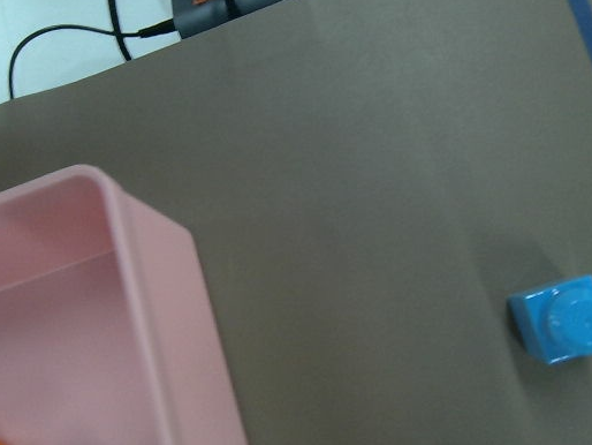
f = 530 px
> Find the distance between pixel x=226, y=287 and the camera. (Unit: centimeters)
30 cm.
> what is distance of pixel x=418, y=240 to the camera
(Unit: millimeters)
284 mm.
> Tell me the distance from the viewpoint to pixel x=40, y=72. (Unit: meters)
0.47 m.
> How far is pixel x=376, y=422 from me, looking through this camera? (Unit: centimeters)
27 cm.
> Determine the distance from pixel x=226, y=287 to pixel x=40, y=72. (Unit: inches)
12 in.
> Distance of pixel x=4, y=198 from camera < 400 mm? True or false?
True.
